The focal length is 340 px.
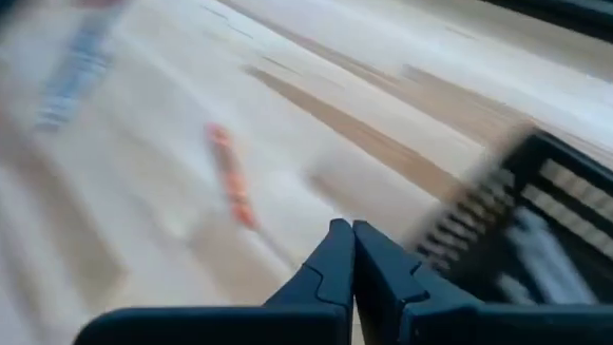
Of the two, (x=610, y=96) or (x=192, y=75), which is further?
(x=192, y=75)

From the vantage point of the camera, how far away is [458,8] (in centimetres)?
24.6

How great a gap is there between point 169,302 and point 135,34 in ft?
0.935

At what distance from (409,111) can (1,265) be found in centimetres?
36.8

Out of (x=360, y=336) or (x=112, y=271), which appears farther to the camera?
(x=112, y=271)

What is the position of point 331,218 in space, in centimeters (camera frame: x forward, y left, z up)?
(22.2, -1.7, -3.0)

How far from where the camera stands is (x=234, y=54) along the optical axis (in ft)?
1.014

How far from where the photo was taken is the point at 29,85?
0.405 m

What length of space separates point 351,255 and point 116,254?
252 mm

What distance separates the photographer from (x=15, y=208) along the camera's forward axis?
33.3 centimetres

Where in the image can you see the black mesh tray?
(550, 229)

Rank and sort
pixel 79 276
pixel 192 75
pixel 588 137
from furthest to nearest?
pixel 192 75 → pixel 79 276 → pixel 588 137

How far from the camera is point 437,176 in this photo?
0.681 ft

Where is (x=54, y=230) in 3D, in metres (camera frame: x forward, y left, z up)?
(0.304, 0.218, -0.050)

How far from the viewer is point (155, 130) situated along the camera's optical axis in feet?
1.008

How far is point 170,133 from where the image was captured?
0.983ft

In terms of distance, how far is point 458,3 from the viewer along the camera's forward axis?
248 mm
